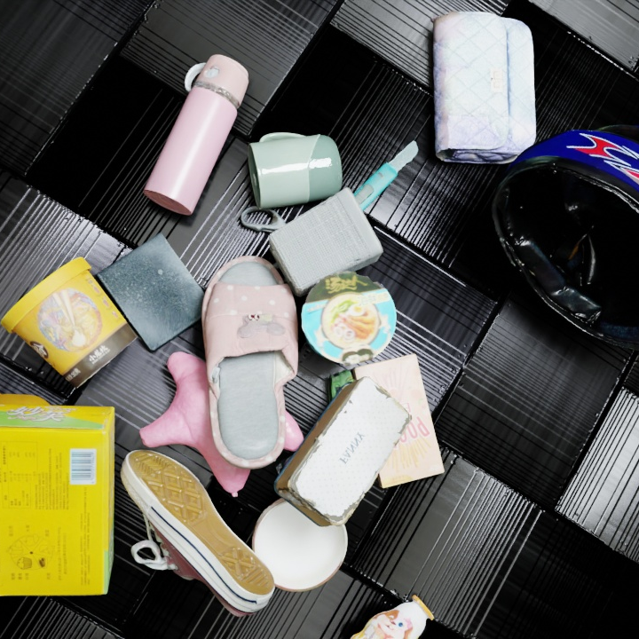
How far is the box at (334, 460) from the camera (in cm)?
95.1
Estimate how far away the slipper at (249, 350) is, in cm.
95.3
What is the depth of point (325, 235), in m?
0.95
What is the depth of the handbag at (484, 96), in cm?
108.8
